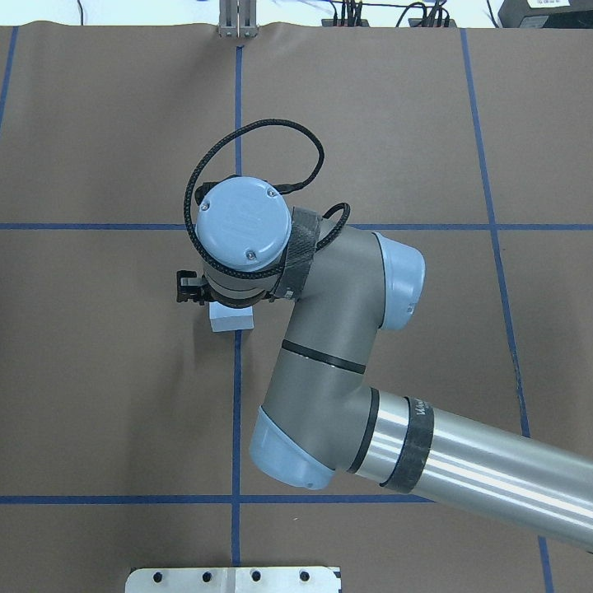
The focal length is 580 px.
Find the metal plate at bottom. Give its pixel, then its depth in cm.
(137, 579), 70.9 cm
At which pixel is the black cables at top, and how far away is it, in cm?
(345, 14), 112.5 cm
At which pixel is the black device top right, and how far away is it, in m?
(514, 14), 1.150 m
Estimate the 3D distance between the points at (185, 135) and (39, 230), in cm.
28.2
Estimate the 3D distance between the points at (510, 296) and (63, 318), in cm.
66.4
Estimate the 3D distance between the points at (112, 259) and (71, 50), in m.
0.418
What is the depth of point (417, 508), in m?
0.759
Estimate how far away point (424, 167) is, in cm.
93.9
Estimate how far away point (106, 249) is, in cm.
88.8
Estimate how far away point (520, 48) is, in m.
1.028
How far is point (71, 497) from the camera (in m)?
0.757
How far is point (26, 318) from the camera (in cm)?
84.3
